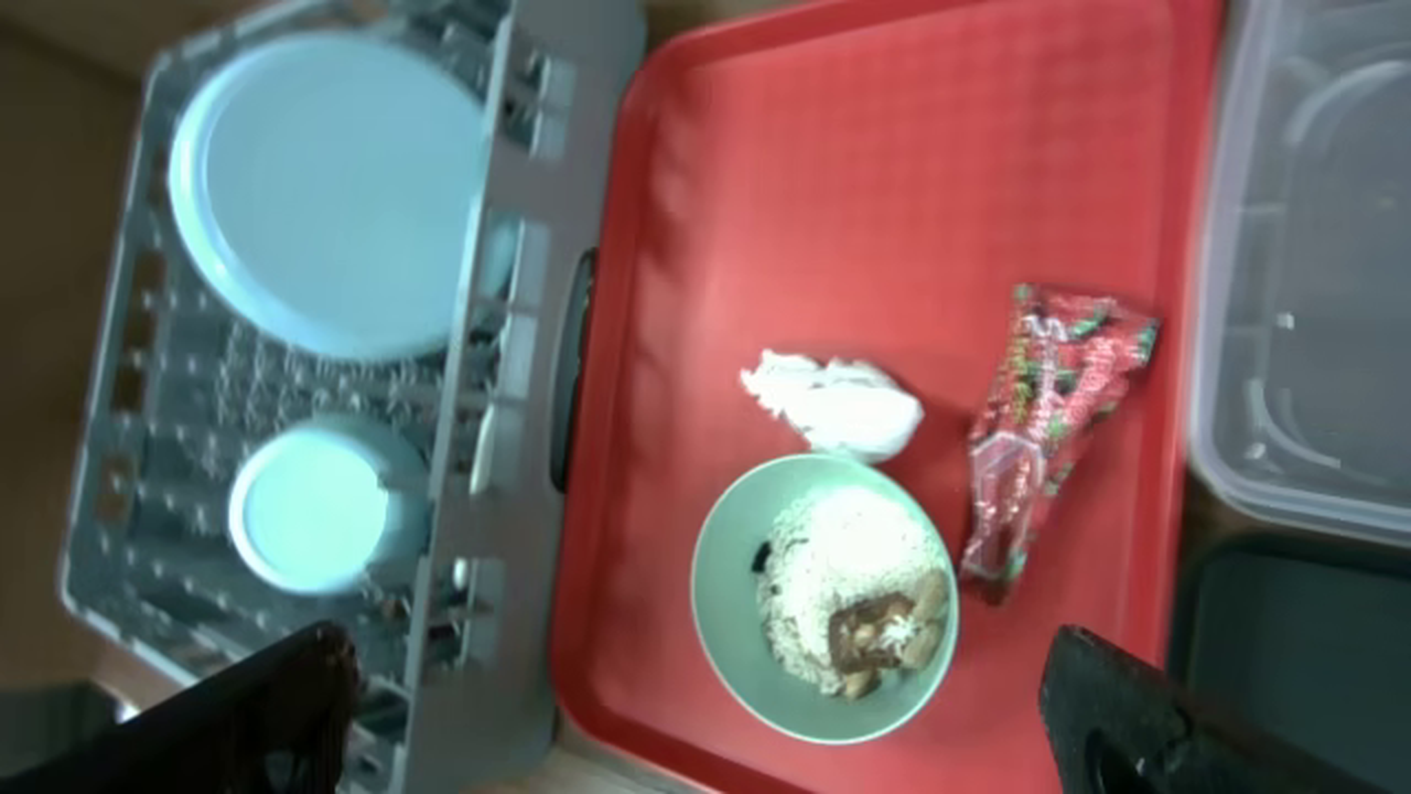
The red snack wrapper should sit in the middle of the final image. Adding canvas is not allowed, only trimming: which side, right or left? left
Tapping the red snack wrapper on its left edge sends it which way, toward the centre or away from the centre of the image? away from the centre
